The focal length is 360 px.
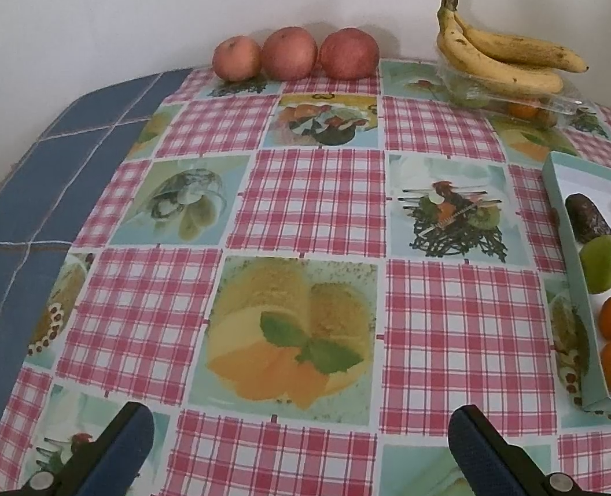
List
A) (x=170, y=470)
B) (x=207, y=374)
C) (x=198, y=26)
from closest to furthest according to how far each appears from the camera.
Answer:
(x=170, y=470) → (x=207, y=374) → (x=198, y=26)

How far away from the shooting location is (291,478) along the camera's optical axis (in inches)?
6.55

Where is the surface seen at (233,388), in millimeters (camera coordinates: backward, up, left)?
(-204, -86, 45)

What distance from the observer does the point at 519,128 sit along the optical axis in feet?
1.138

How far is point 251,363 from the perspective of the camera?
0.214 m

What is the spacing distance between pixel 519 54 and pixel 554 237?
0.244 metres

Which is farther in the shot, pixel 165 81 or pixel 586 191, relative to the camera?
pixel 165 81

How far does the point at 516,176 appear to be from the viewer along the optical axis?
0.966 feet

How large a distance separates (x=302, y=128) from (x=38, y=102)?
0.659m

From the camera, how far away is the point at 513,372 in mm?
192

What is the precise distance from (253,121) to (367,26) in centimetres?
25.2

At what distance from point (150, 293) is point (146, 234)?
2.58 inches

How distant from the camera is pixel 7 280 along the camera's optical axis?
0.939 ft

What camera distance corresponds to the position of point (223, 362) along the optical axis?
216 mm

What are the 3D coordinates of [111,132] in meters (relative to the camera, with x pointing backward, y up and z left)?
(-0.432, 0.172, 0.268)

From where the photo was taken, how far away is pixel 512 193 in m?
0.285

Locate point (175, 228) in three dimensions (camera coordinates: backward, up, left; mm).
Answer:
(-294, 19, 112)

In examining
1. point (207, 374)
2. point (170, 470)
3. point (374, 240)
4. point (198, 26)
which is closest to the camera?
point (170, 470)

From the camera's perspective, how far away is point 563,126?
361 millimetres

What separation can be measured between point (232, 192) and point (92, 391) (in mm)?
203

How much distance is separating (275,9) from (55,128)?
1.387 feet

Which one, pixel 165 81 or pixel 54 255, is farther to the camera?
pixel 165 81

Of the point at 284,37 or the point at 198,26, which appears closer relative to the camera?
the point at 284,37
